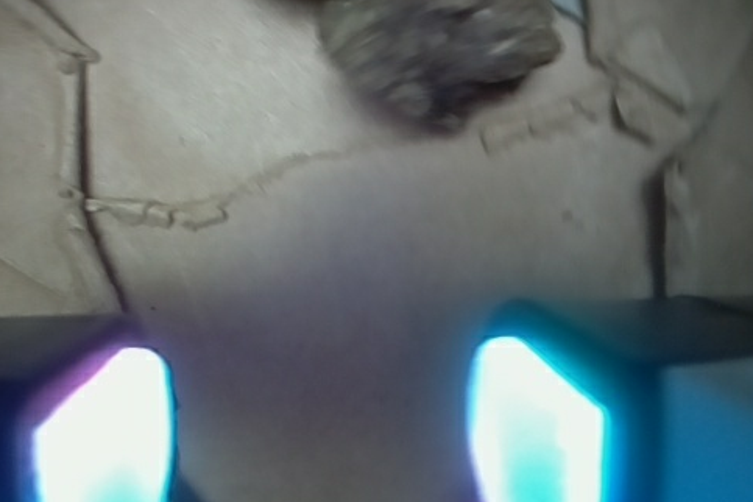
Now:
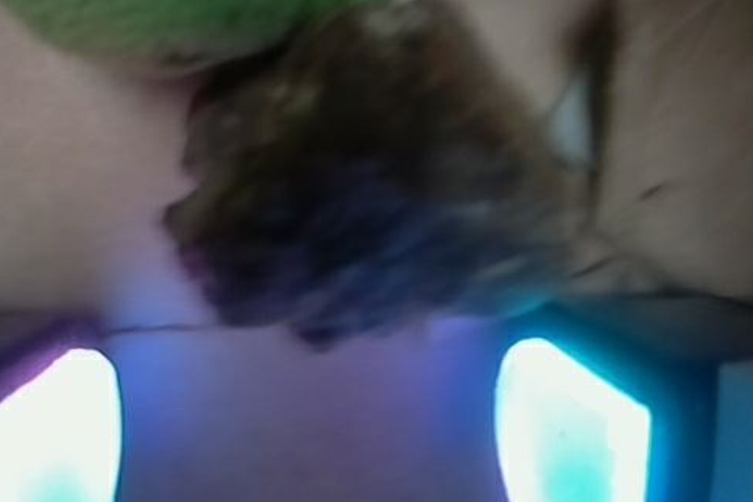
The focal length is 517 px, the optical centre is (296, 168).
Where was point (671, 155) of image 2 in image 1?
[638, 2]
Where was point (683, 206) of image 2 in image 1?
[653, 36]
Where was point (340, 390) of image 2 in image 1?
[428, 180]
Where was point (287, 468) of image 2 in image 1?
[399, 236]
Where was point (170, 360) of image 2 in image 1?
[318, 169]
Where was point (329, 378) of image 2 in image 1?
[420, 172]
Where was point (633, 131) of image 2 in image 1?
out of view
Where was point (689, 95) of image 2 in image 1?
out of view
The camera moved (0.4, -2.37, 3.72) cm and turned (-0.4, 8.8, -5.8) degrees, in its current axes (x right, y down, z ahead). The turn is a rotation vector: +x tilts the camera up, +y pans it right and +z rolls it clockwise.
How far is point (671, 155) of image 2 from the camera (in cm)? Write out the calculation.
Match in image 1: (638, 2)
Lens distortion: too large to triangulate
Estimated depth ~ 6.2 cm
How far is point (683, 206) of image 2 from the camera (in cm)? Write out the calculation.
Match in image 1: (653, 36)
Lens distortion: too large to triangulate
Estimated depth ~ 6.2 cm
